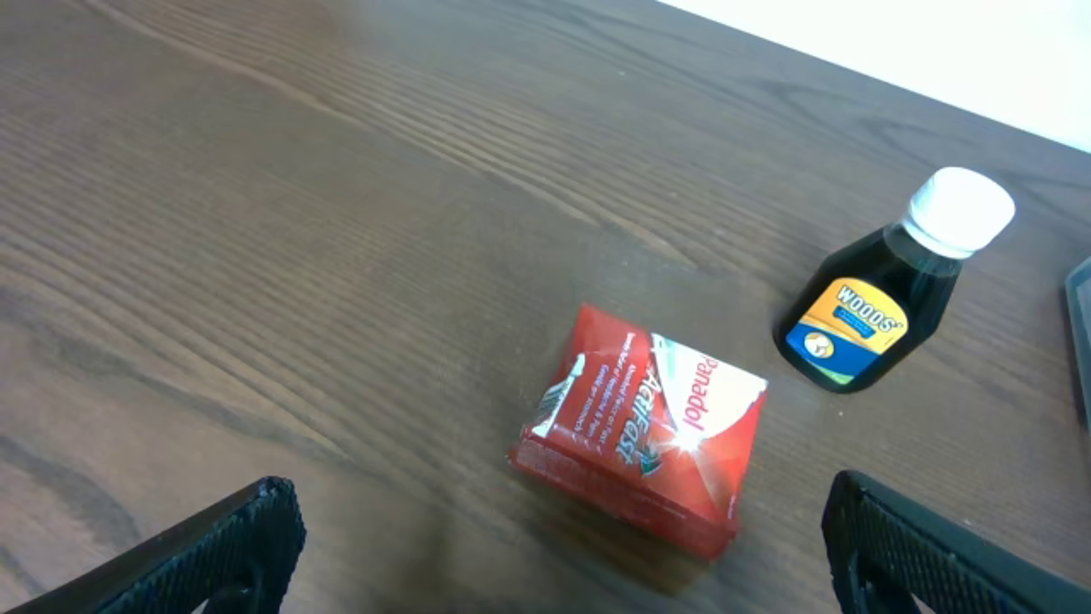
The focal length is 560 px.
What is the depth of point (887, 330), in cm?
23.3
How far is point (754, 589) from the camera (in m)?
0.208
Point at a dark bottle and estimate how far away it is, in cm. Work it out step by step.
Position in the image: (865, 312)
Edges: (794, 366), (1005, 193)
Size in the image = sqrt((1005 - 794)^2 + (366 - 193)^2) = 273 px
Physical size ≈ 11.1 cm
Depth = focal length * physical size / size in the image = 560 * 11.1 / 273 = 22.8 cm
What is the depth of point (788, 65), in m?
0.499
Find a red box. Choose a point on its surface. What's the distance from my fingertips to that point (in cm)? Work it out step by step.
Where the fingertips would meet: at (544, 503), depth ≈ 9.5 cm
Red box: at (638, 440), depth ≈ 20.2 cm
Ahead = object depth - fingertip depth = 20.2 - 9.5 = 10.7 cm
Right of the fingertips ≈ 3.3 cm
Down from the fingertips ≈ 1.5 cm
Straight-line distance = sqrt(ahead^2 + right^2 + down^2) = sqrt(10.7^2 + 3.3^2 + 1.5^2) = 11.3 cm
